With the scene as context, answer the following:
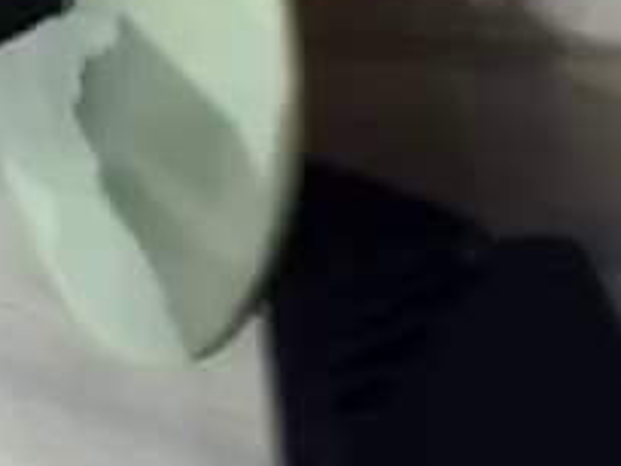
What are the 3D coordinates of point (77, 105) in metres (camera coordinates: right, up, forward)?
(-0.046, 0.025, 0.219)

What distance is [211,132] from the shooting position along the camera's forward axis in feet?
0.593

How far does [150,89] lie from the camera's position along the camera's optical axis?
19.7cm

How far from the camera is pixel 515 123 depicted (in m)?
0.192

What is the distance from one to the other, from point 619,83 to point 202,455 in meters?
0.146

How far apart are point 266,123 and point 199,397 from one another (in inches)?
4.75

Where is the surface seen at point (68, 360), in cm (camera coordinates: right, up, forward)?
(-6.4, -3.4, 29.4)

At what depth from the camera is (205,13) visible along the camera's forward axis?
0.176m

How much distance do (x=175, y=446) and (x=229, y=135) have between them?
0.432 ft

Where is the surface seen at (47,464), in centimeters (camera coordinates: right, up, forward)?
(-7.6, -6.7, 32.3)

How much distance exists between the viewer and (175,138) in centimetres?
19.2

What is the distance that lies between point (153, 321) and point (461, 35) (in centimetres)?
7.4

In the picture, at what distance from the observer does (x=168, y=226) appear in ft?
0.650

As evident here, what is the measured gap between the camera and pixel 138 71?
0.652 ft

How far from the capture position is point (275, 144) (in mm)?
167

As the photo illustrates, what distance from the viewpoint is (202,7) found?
17.6cm
